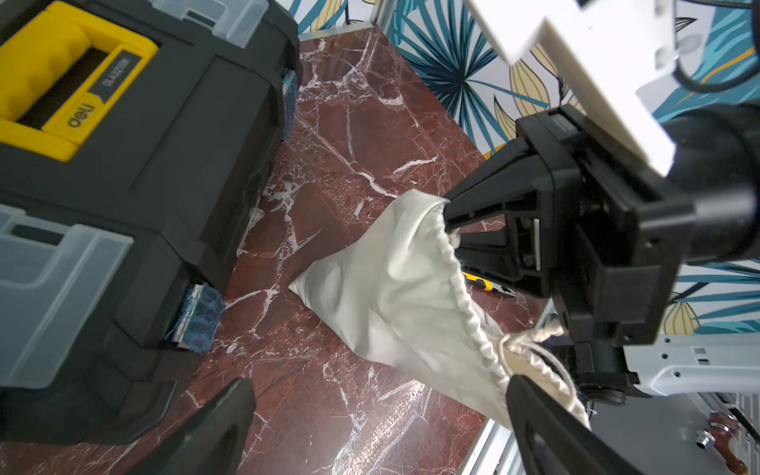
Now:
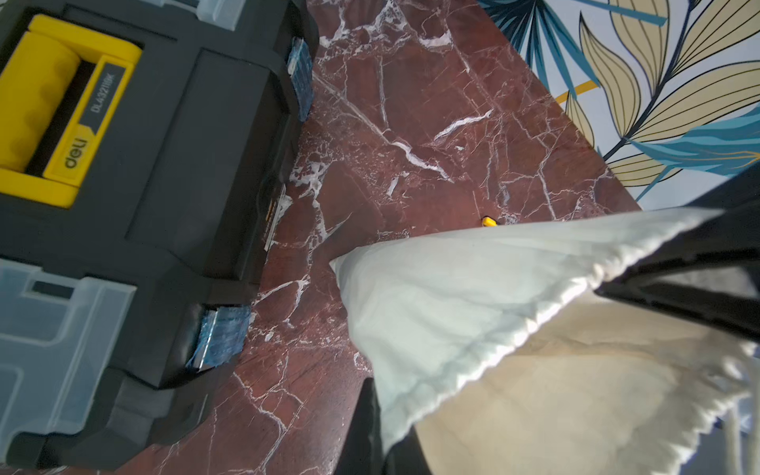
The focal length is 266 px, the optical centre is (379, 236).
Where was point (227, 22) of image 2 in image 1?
[239, 41]
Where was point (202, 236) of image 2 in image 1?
[203, 204]
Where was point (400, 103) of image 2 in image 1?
[364, 142]
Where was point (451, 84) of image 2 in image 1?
[405, 133]
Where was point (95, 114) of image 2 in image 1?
[106, 87]
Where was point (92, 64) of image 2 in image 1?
[102, 51]
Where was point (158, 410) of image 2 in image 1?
[139, 372]
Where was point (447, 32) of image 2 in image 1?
[399, 96]
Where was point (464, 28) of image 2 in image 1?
[413, 95]
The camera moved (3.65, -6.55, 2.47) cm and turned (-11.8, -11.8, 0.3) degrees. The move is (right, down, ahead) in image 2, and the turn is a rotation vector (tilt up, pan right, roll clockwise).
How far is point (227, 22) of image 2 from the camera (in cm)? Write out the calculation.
Match in image 1: (239, 41)
Lens distortion: small, but non-square pixels can throw off triangulation
Estimated depth ~ 21.4 cm
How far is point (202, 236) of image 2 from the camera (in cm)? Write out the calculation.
Match in image 1: (203, 204)
Lens distortion: small
Corrected for the turn = (203, 204) rotated by (11.8, 11.8, -0.3) degrees = (267, 153)
Shift in y = 153 - 236 = -83 px
Pixels from centre = 153 - 236 = -83 px
Depth = (focal length * move down - pixels from centre * move ahead) / shift = (266 * (-6.55) - (-83) * 2.47) / (-83) = (-1742.3 - (-205.01)) / (-83) = -1537.29 / (-83) = 18.5 cm
